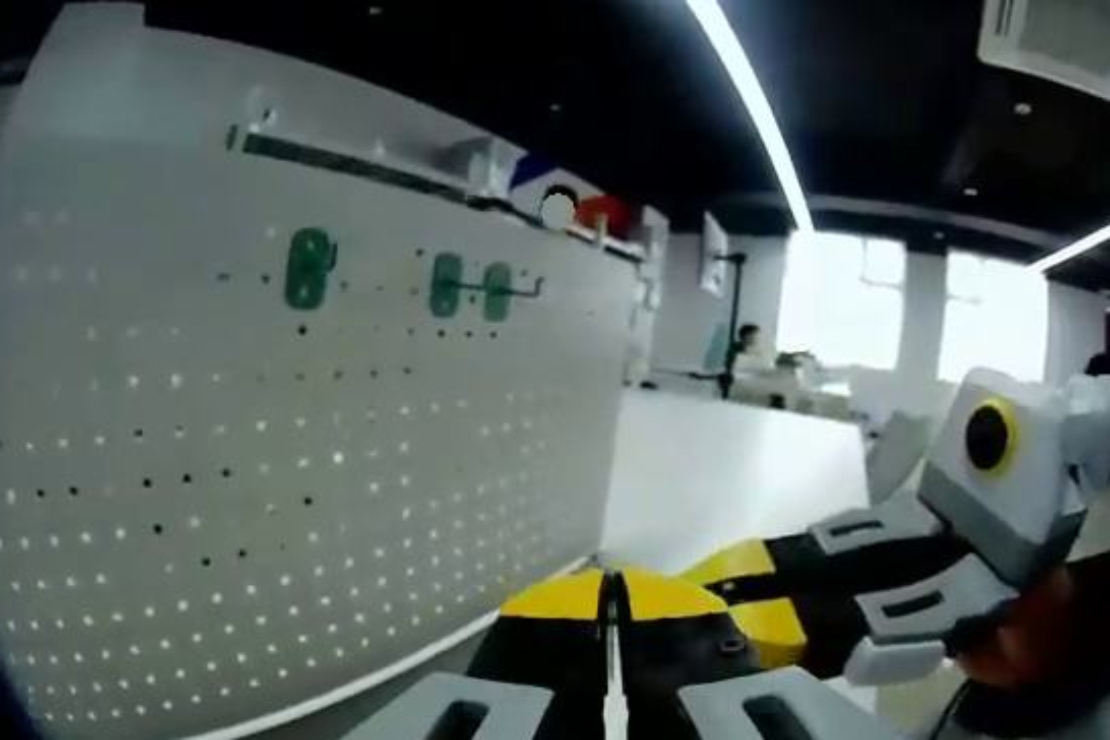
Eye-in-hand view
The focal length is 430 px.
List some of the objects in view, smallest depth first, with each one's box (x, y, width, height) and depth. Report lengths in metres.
- green pegboard hook: [285, 228, 52, 83], 0.193 m
- green pegboard hook: [429, 252, 114, 71], 0.281 m

